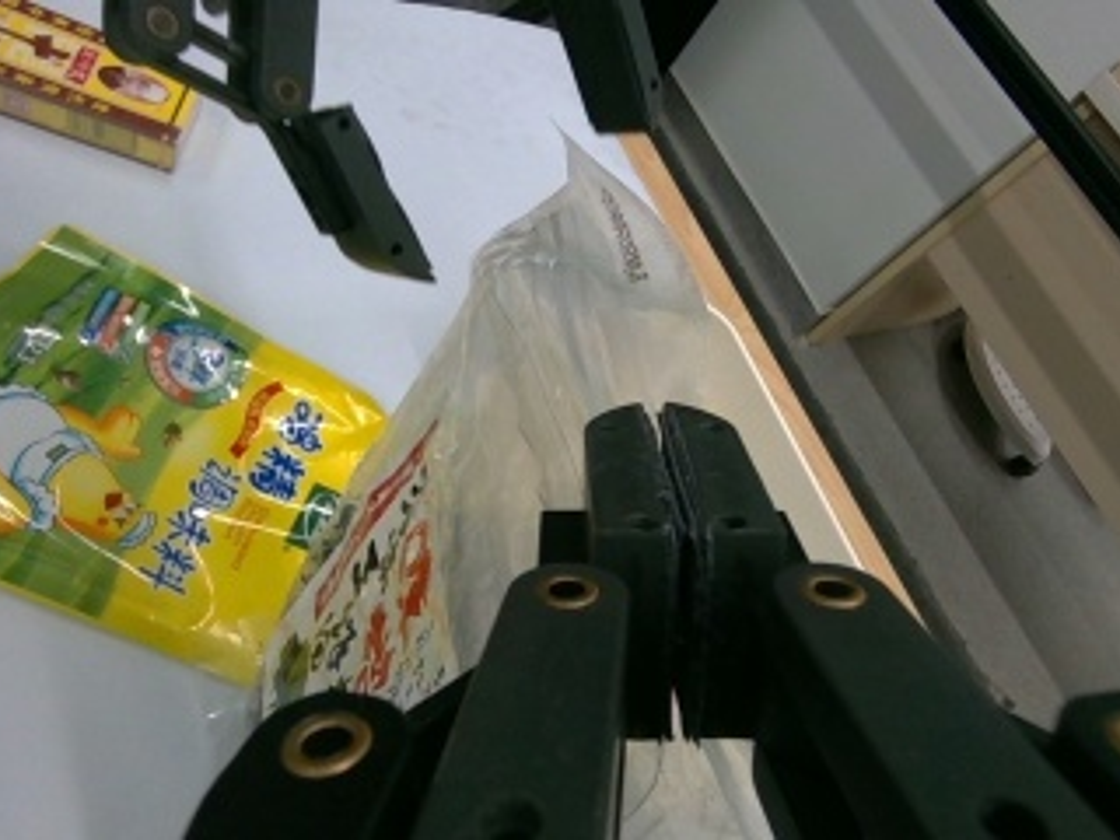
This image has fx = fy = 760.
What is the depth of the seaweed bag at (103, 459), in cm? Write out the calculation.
Real span ≈ 14.2 cm
Edges: (33, 597), (188, 295)
Apparent span = sqrt((188 - 33)^2 + (597 - 295)^2) = 339 px
Distance from the camera = focal length * real span / apparent span = 760 * 14.2 / 339 = 31.8 cm
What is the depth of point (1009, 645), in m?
1.492
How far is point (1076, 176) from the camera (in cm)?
93.0
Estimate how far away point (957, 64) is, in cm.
130.7
